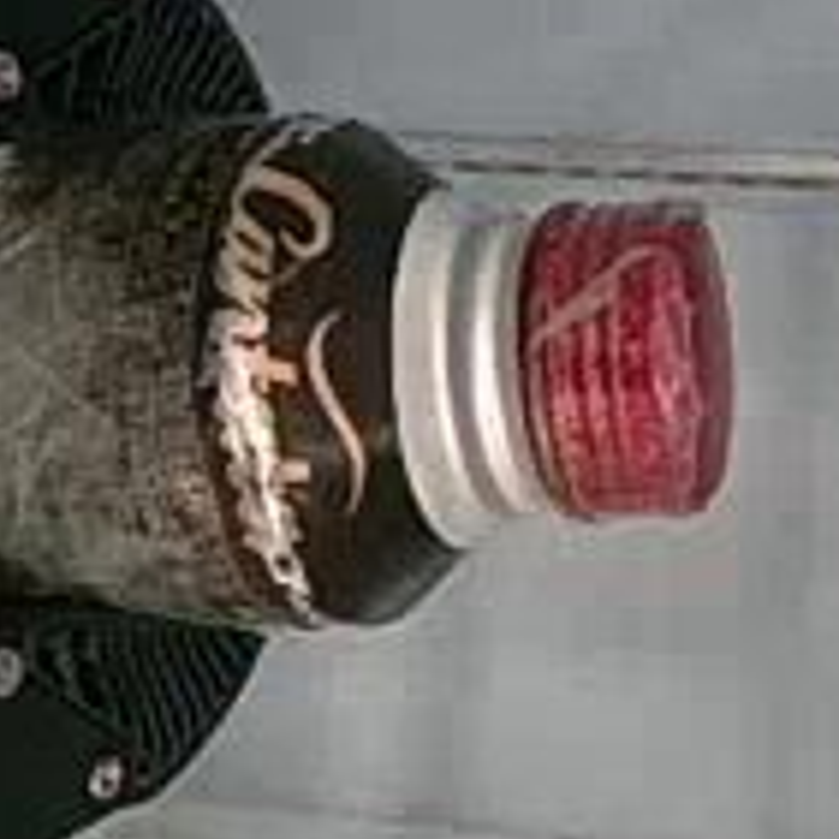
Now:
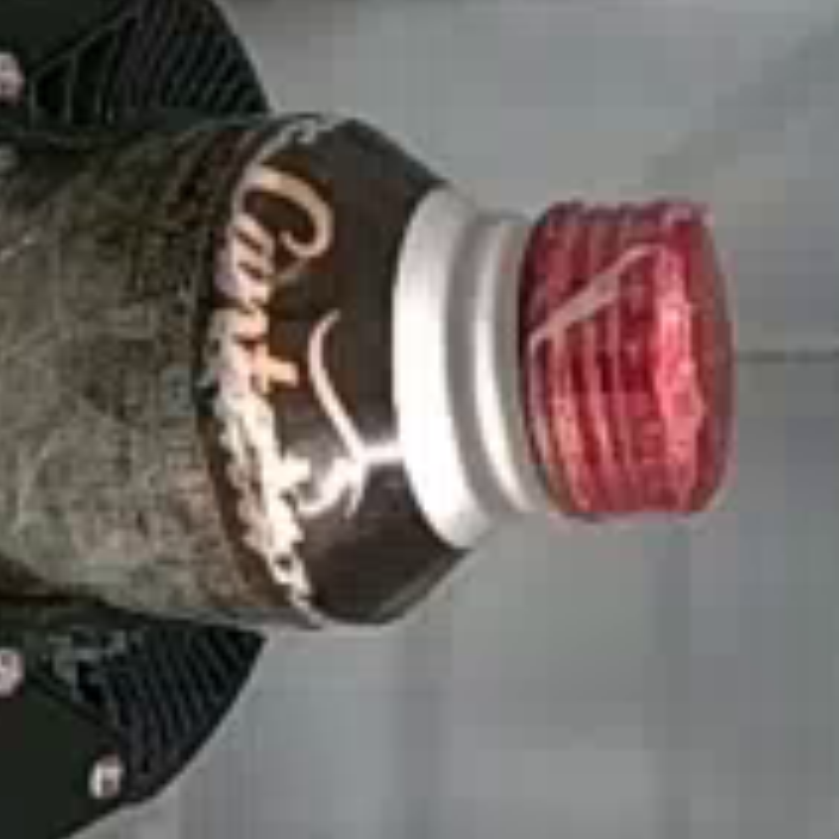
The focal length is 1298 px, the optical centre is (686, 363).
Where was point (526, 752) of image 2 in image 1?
[582, 709]
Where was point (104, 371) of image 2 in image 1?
moved
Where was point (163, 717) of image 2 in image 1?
on the gripper
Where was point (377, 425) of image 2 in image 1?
moved
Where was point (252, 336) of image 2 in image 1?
moved
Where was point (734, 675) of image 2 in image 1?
out of view
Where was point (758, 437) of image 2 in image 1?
out of view
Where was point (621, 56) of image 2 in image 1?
out of view
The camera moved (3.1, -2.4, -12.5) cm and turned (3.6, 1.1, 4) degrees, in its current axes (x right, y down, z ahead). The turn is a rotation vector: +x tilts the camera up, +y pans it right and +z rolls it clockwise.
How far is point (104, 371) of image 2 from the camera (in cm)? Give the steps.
Match in image 1: it moved, so can't triangulate
Estimated depth ~ 12.6 cm
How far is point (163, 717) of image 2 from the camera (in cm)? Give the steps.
Match in image 1: it moves with the camera, so can't triangulate
Estimated depth ~ 14.6 cm
